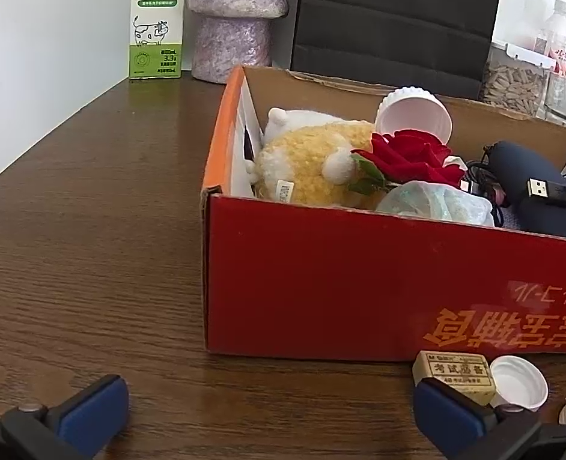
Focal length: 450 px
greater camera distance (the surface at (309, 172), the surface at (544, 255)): surface at (309, 172)
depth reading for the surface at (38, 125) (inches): 27.4
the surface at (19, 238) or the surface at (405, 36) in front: surface at (19, 238)
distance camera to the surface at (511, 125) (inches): 13.7
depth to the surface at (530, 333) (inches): 6.7
